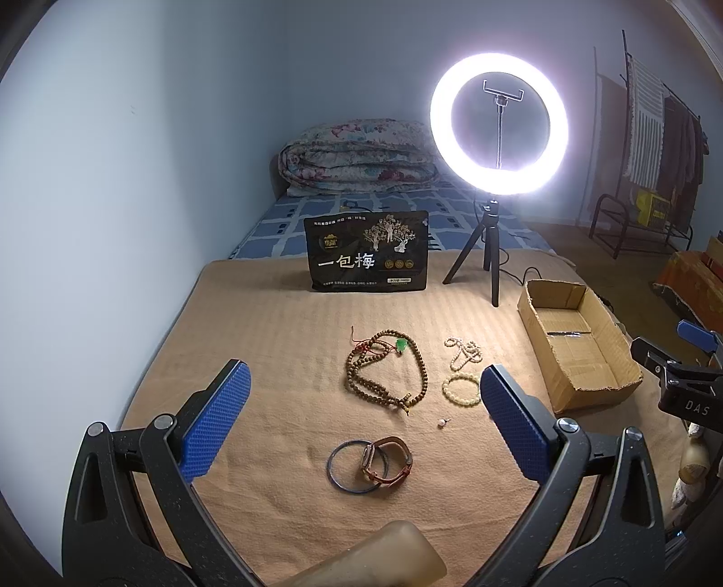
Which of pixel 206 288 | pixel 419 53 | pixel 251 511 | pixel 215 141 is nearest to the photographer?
pixel 251 511

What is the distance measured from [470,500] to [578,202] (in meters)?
2.348

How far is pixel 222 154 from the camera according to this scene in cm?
67.4

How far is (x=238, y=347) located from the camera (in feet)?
1.430

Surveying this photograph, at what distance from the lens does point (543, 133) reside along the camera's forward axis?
363 millimetres

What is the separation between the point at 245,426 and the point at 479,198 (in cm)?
124.7

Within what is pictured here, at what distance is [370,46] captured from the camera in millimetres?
1101

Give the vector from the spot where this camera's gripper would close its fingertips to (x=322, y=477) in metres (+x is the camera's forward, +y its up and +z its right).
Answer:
(0.134, -0.189, -0.045)

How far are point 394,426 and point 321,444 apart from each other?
0.095m

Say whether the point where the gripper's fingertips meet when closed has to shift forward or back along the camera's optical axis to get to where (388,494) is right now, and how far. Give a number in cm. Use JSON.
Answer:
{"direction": "forward", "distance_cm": 11.4}

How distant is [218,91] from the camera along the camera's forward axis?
57.5 centimetres

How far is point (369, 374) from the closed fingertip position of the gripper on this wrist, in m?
0.280

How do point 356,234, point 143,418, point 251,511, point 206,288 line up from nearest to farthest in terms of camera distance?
point 251,511, point 143,418, point 356,234, point 206,288

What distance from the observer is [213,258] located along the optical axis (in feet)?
2.223

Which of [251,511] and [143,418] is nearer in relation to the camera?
[251,511]

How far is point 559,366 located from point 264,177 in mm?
1131

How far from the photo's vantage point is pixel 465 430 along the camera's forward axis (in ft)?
0.996

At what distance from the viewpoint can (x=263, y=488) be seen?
0.807 ft

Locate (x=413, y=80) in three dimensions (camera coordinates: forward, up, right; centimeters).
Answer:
(121.6, 112.9, 28.3)

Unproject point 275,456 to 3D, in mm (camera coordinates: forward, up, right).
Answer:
(283, -211, -106)

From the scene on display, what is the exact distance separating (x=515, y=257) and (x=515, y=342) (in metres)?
0.333

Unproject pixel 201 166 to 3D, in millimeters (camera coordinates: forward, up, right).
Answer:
(578, 301, -408)

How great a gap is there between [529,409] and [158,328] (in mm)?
591

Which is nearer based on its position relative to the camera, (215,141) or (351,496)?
(351,496)

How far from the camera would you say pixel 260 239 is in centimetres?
83.5

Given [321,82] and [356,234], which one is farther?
[321,82]

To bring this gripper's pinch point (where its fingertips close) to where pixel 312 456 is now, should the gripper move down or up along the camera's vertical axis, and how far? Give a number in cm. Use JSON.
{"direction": "down", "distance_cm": 17.2}
